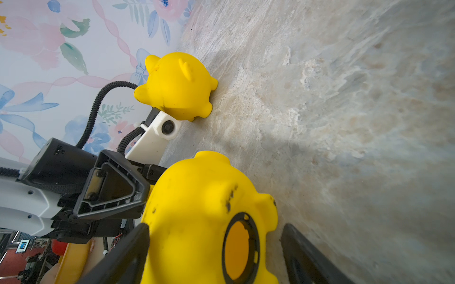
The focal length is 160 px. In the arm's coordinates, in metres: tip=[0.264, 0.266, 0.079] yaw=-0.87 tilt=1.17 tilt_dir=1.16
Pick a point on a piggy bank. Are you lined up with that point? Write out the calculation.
Piggy bank: pixel (179, 86)
Going straight down, the gripper lands at: (218, 232)
Error right in the picture ≈ -0.082 m
Error up in the picture ≈ 0.176 m
Picture right, in the arm's axes = (cos(yaw), sin(yaw)) = (cos(-0.87), sin(-0.87)) = (0.645, -0.764)
Picture up, in the arm's axes = (-sin(yaw), cos(yaw)) = (0.764, 0.645)
Move = error right * picture right + error up * picture up = -0.082 * (0.645, -0.764) + 0.176 * (0.764, 0.645) = (0.082, 0.176) m
New position = tip + move = (0.264, 0.266) + (0.082, 0.176) = (0.346, 0.442) m
Distance to move = sqrt(0.082^2 + 0.176^2) = 0.194 m
Lined up (within 0.02 m)? 0.194 >= 0.02, so no
